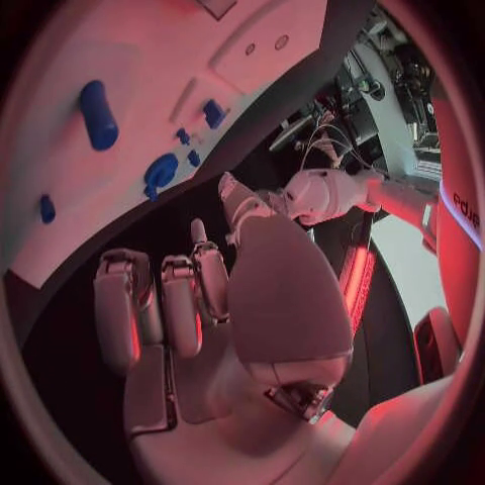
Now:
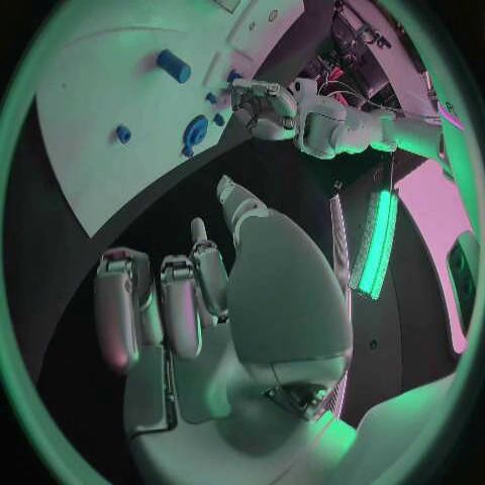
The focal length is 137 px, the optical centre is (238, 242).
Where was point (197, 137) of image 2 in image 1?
[163, 178]
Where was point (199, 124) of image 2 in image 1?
[166, 164]
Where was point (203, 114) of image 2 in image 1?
[172, 152]
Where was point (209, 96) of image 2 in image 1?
[180, 132]
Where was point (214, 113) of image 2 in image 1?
[188, 150]
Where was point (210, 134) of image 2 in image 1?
[181, 174]
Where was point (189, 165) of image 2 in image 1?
[155, 200]
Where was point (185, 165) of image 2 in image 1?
[150, 200]
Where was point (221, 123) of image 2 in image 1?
[197, 162]
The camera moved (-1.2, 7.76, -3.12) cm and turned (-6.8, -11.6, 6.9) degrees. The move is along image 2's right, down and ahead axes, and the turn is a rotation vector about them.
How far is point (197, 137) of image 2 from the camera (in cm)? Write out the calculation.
Match in image 1: (163, 178)
Lens distortion: too large to triangulate
Depth ≈ 23.9 cm
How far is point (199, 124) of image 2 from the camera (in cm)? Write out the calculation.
Match in image 1: (166, 164)
Lens distortion: too large to triangulate
Depth ≈ 21.8 cm
